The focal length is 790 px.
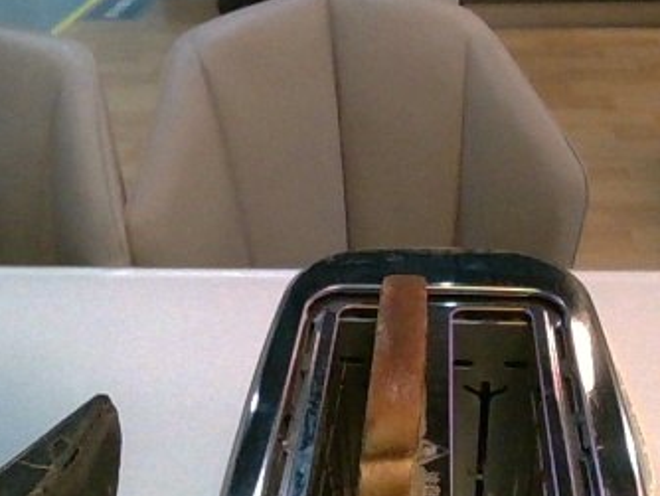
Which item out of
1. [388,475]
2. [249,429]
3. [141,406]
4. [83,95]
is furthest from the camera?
[83,95]

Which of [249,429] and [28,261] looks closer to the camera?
[249,429]

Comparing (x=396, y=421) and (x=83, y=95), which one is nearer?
(x=396, y=421)

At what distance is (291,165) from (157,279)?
21.9 cm

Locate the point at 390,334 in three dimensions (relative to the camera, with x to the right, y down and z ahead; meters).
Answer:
(0.023, 0.033, 0.294)

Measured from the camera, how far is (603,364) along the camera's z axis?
32.6cm

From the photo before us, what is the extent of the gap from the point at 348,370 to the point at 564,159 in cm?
52.9

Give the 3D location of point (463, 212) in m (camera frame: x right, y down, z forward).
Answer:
(0.152, -0.040, 0.891)

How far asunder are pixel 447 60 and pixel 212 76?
0.255 meters

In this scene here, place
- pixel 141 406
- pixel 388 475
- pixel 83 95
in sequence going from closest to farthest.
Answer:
pixel 388 475
pixel 141 406
pixel 83 95

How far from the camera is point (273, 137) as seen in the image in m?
0.868

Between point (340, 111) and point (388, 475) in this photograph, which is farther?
point (340, 111)

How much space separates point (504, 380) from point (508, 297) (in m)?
0.043

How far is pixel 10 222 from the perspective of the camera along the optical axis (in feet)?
2.853

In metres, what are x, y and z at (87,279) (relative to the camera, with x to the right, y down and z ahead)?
(-0.224, 0.030, 0.747)

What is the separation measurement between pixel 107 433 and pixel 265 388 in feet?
0.779

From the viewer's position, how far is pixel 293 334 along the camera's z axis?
35.8 centimetres

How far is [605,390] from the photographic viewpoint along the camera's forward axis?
31.3 cm

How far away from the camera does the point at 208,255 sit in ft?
2.742

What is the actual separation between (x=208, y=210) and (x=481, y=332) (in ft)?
1.696

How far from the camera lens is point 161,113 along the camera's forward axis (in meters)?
0.823

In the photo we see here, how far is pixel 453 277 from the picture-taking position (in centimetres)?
37.7

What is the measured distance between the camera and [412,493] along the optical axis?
27.4 cm
